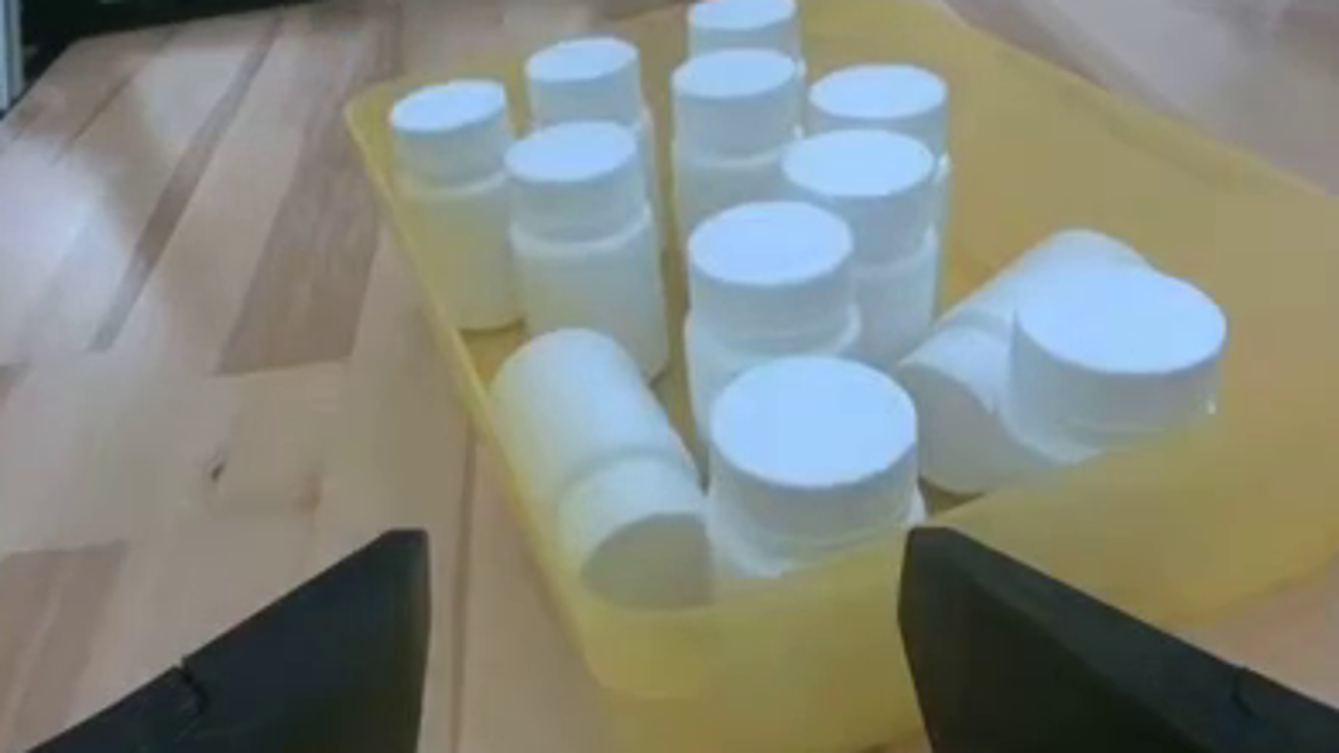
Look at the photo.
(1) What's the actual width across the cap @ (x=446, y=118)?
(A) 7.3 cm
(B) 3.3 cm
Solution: B
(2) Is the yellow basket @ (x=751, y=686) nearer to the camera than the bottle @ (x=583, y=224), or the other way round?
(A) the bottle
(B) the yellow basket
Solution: B
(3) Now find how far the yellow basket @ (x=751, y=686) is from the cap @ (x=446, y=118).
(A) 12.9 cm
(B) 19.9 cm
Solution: B
